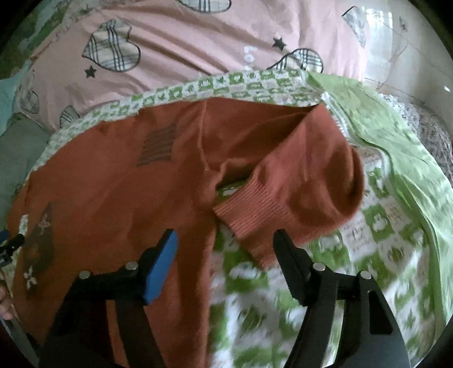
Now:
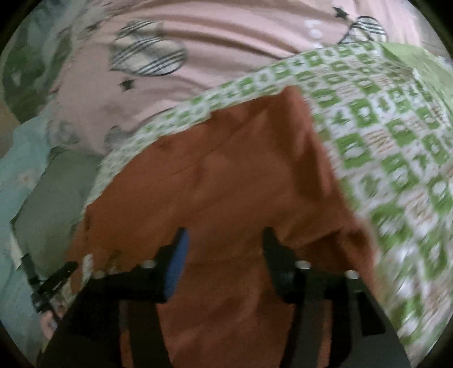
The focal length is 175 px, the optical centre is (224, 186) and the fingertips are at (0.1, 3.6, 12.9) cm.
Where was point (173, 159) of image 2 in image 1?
[107, 142]
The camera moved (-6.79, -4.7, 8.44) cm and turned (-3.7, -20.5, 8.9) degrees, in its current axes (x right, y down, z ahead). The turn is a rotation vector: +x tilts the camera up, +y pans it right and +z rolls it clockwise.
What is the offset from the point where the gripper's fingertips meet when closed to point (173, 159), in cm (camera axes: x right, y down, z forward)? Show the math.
Same point in image 1: (107, 142)
Lens distortion: too large to triangulate
Depth by eye ≈ 31.9 cm
Right of the camera ≈ -9.7 cm
Down from the camera ≈ -5.2 cm
Offset = (right, down, depth) - fingertips = (-9.7, -5.2, 31.9) - (0.1, 3.6, 12.9) = (-9.8, -8.8, 19.0) cm
Is that point where the fingertips would close? no
